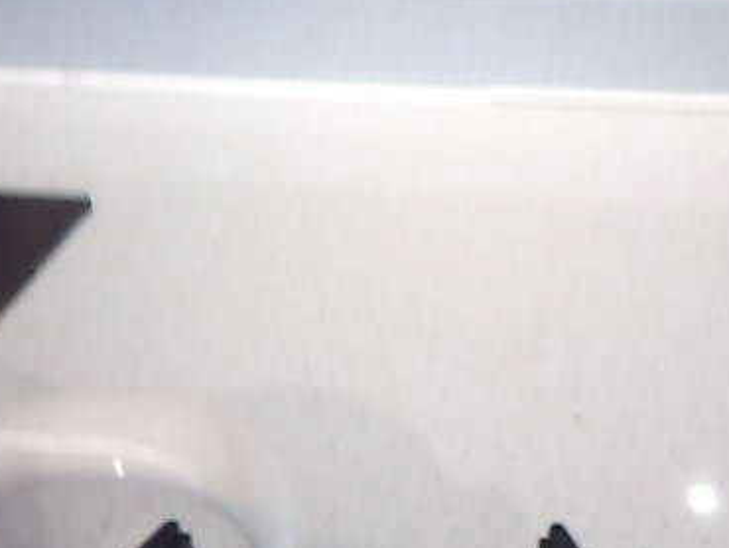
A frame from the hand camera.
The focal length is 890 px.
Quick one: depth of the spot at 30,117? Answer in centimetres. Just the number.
39.9
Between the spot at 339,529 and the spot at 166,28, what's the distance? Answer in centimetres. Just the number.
27.1
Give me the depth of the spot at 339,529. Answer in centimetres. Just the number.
21.0
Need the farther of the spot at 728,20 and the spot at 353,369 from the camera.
spot at 728,20
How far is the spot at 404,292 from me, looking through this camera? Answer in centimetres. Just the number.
28.1
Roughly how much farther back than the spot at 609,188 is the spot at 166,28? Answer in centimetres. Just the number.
8.0
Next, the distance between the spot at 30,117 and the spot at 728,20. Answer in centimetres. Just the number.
30.0
